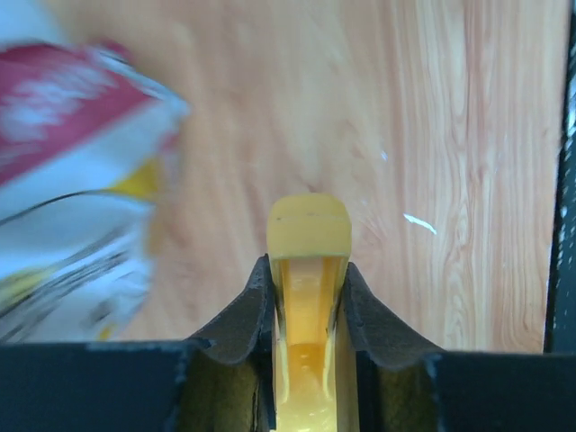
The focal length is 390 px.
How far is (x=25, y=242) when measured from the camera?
0.203 metres

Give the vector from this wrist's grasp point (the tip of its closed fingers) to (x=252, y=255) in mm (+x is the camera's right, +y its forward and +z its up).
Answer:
(-46, 262, -22)

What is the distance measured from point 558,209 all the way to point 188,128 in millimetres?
335

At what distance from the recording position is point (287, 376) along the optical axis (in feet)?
0.394

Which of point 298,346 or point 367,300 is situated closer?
point 367,300

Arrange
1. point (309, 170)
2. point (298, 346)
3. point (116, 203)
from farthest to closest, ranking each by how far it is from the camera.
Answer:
point (309, 170)
point (116, 203)
point (298, 346)

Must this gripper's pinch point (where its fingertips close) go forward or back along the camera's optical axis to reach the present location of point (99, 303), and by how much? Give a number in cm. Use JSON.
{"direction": "forward", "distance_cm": 11.4}

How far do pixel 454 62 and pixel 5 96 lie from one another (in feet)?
0.985

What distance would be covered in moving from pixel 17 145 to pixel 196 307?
281mm

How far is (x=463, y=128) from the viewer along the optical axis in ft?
1.005

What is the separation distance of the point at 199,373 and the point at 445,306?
0.381 metres

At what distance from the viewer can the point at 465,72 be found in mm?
290

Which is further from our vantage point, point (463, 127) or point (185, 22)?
point (185, 22)

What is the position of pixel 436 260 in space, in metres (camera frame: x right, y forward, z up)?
(0.141, 0.359, -0.042)

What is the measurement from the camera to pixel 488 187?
12.57 inches

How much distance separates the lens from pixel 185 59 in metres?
0.345

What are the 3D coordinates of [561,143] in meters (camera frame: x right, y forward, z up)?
(0.216, 0.291, 0.057)

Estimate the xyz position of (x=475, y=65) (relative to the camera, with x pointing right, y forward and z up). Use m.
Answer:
(0.143, 0.286, 0.115)

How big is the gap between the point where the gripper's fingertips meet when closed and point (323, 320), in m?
0.035

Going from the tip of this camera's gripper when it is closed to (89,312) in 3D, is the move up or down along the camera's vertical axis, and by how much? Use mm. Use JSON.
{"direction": "down", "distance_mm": 43}

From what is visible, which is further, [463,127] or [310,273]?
[463,127]

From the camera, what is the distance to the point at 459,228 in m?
0.340

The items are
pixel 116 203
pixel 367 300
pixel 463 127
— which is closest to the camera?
pixel 367 300

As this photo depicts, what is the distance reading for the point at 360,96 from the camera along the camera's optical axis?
0.318 meters

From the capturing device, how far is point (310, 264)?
104mm

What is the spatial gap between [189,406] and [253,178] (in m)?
0.337

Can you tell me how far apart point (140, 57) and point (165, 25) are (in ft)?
0.123
